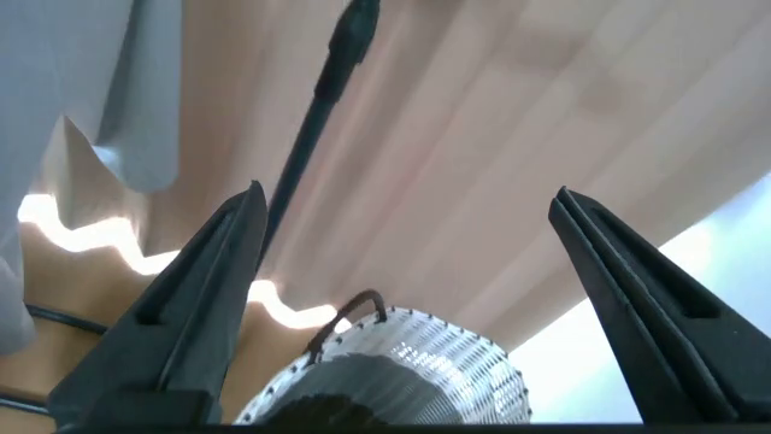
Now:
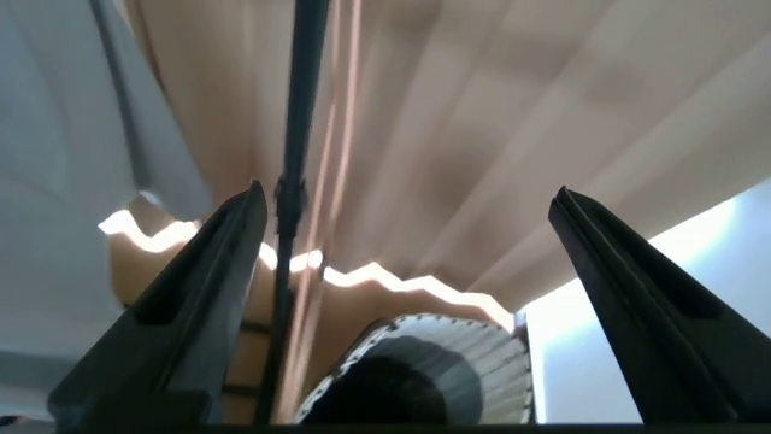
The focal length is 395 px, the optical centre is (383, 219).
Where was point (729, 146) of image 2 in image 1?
[708, 155]
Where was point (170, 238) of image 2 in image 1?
[96, 238]
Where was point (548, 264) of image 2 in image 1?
[523, 309]
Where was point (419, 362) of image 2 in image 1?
[390, 400]
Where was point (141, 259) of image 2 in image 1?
[49, 251]
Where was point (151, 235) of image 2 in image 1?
[73, 228]
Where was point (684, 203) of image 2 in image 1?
[664, 225]
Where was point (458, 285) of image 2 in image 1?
hidden
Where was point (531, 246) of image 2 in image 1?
[511, 281]
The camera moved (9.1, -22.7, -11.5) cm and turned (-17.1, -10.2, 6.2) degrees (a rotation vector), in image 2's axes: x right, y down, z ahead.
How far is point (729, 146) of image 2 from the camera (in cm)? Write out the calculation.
Same point in image 1: (708, 155)
Lens distortion: small
Corrected for the turn = (708, 155) rotated by (17.1, 10.2, -6.2) degrees = (887, -60)
Disparity in y = -60 - 146 = -206 px
Pixels from centre = -60 - 219 = -279 px
Depth = (focal length * move down - pixels from centre * move ahead) / disparity = (395 * (-22.7) - (-279) * (-11.5)) / (-206) = (-8966.5 - 3208.5) / (-206) = -12175 / (-206) = 59.1 cm
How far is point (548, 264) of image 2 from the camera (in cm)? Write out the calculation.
Same point in image 1: (523, 309)
Lens distortion: small
Corrected for the turn = (523, 309) rotated by (17.1, 10.2, -6.2) degrees = (609, 171)
Disparity in y = 171 - 264 = -93 px
Pixels from centre = 171 - 219 = -48 px
Depth = (focal length * move down - pixels from centre * move ahead) / disparity = (395 * (-22.7) - (-48) * (-11.5)) / (-93) = (-8966.5 - 552) / (-93) = -9518.5 / (-93) = 102.3 cm
